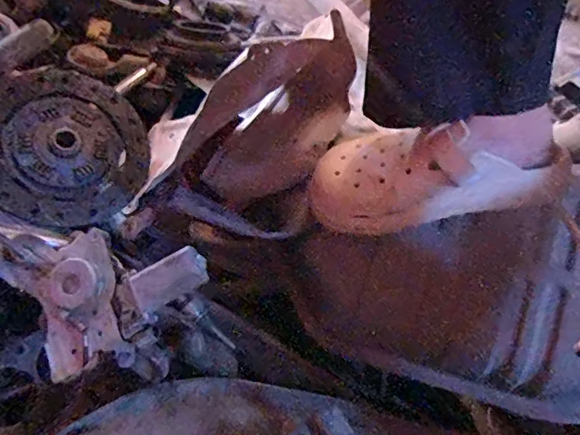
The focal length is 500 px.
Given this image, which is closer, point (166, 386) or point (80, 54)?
point (166, 386)

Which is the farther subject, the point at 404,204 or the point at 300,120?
the point at 300,120

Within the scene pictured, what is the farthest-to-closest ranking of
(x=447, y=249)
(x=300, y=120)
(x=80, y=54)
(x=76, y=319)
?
(x=80, y=54), (x=300, y=120), (x=447, y=249), (x=76, y=319)

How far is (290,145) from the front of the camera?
575 millimetres

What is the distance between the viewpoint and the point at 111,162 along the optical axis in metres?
0.58

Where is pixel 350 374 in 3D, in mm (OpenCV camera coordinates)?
(63, 163, 512)

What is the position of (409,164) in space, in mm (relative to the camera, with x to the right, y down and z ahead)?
(111, -49, 457)

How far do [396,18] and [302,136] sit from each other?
195 millimetres

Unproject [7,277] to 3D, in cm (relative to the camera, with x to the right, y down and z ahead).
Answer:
(-27.5, 5.9, 48.5)

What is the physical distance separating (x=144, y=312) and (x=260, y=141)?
0.24 metres

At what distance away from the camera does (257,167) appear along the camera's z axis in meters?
0.58

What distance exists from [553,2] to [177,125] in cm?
44.4

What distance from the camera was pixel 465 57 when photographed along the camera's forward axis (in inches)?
16.62

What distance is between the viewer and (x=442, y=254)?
50.4cm

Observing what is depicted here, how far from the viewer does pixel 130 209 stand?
1.888 feet

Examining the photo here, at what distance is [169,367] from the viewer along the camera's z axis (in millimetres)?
485

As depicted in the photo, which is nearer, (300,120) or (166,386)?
(166,386)

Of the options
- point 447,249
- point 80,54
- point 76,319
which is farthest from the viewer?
point 80,54

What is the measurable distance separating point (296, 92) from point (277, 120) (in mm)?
41

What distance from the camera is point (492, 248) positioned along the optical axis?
0.49 meters

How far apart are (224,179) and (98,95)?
0.599ft

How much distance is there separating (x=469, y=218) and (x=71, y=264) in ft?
1.28

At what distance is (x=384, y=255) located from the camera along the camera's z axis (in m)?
0.52
